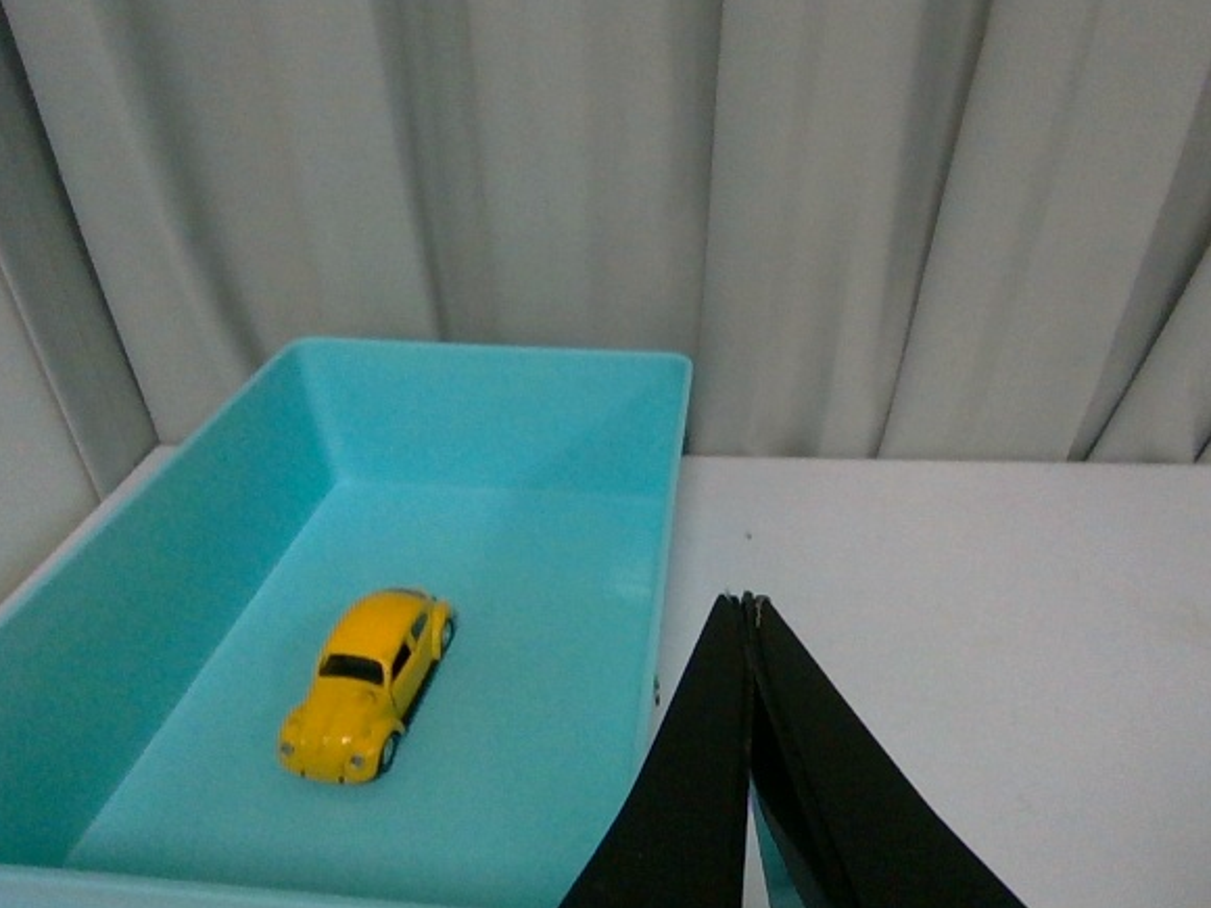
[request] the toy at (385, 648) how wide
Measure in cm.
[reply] Around 4.5 centimeters across.
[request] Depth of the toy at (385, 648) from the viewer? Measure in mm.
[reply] Depth: 367 millimeters.
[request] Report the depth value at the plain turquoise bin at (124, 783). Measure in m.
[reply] Looks like 0.354 meters.
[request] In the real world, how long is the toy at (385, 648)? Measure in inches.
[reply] Looks like 3.6 inches.
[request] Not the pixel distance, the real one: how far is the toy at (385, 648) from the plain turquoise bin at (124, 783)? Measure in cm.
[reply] Roughly 12.3 centimeters.
